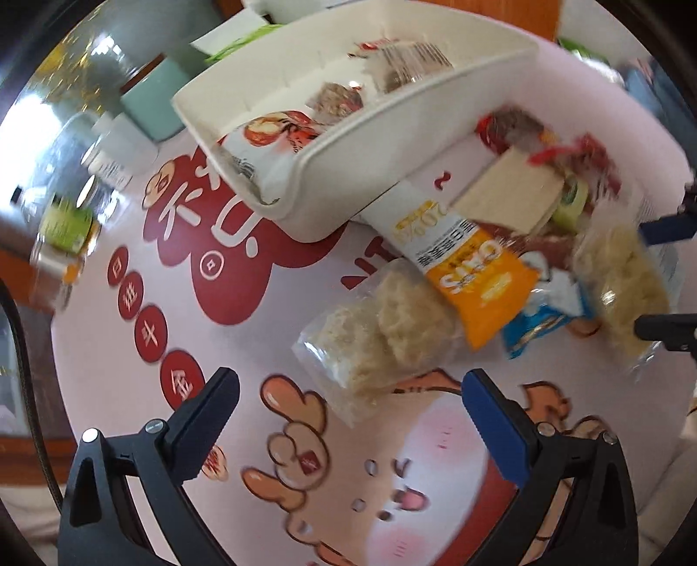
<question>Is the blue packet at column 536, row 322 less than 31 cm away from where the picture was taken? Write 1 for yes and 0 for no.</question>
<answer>1</answer>
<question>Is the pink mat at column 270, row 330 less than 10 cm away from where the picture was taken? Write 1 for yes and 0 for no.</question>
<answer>0</answer>
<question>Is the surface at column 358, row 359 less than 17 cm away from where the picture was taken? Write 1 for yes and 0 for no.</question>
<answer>1</answer>
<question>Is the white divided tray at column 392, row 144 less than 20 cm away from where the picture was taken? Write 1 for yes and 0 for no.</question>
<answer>1</answer>
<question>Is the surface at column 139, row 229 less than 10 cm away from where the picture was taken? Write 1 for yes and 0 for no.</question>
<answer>0</answer>
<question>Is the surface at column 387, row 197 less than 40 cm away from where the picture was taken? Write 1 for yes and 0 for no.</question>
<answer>1</answer>
